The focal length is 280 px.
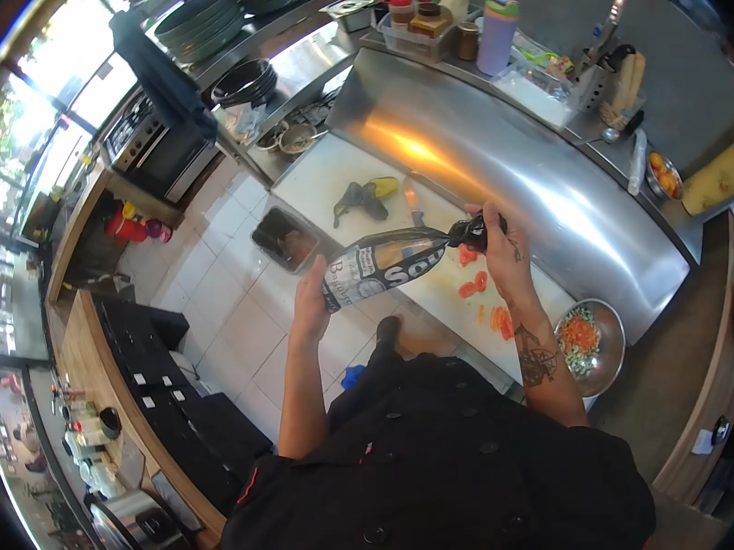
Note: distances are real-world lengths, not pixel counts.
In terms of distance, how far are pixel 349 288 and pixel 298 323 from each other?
4.06 inches

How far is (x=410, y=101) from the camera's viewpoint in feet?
2.523

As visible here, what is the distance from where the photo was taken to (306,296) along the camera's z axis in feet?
1.497

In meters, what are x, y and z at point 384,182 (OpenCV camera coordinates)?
(0.048, -0.258, 0.763)

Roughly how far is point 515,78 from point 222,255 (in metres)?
1.913

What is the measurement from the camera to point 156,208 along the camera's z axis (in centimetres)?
163.3

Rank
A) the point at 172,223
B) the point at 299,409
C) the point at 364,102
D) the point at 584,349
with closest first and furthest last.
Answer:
the point at 299,409, the point at 584,349, the point at 364,102, the point at 172,223

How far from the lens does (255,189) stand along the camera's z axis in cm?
185.5

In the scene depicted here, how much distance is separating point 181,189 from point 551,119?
2.312m

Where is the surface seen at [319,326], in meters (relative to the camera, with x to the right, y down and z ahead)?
(-0.081, 0.087, 0.468)

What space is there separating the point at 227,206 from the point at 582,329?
2176 millimetres

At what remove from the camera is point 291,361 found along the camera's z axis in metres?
0.447

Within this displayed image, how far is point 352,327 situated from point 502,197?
1.044 metres

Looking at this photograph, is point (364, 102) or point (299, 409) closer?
point (299, 409)

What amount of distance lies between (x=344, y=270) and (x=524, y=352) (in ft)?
1.021

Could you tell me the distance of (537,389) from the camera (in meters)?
0.353

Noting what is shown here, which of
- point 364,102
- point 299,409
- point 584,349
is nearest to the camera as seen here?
point 299,409

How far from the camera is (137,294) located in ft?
6.233

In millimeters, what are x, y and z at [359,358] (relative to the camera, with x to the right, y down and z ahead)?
(-42, 457, 1509)

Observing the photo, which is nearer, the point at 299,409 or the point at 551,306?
the point at 299,409

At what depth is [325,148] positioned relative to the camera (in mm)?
856

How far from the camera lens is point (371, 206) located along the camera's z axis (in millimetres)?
743
